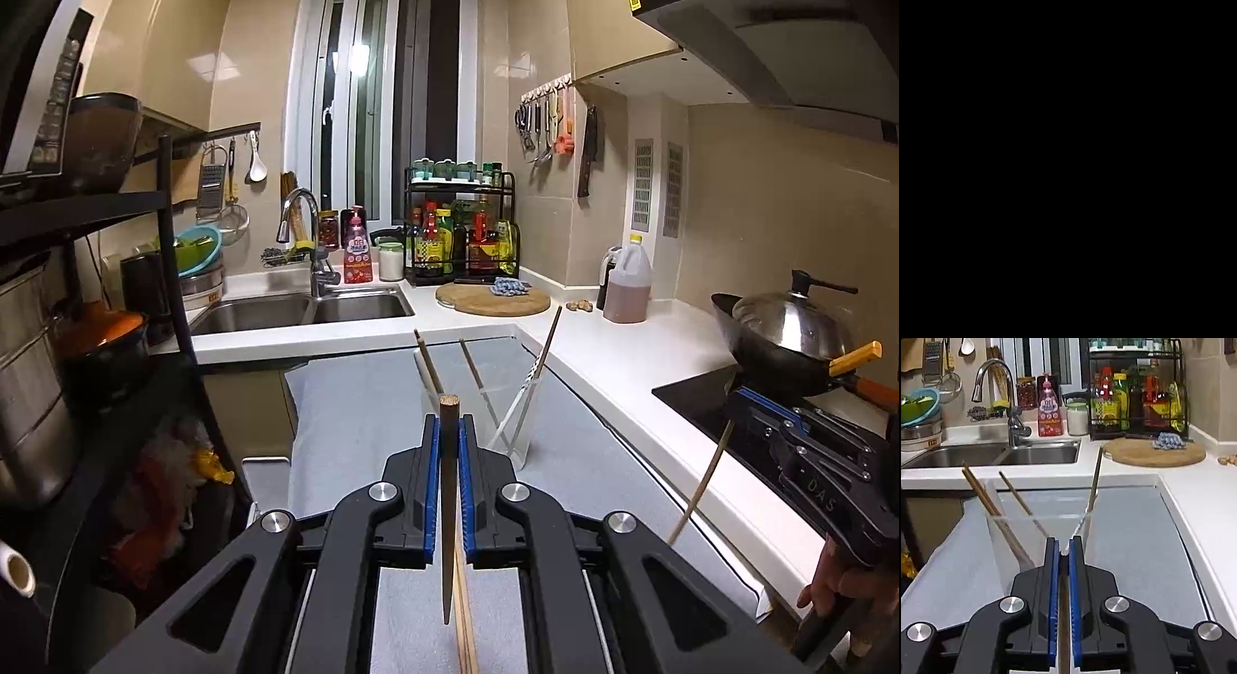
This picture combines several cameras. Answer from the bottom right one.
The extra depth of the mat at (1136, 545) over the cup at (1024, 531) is 16.4 centimetres.
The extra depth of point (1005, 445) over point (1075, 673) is 96.5 centimetres.
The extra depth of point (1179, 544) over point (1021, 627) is 47.2 centimetres.
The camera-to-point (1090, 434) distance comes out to 121.8 centimetres.
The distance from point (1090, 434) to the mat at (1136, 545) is 75.3 centimetres.
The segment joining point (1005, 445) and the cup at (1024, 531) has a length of 96.3 centimetres.
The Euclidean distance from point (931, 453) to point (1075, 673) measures 116.8 centimetres.
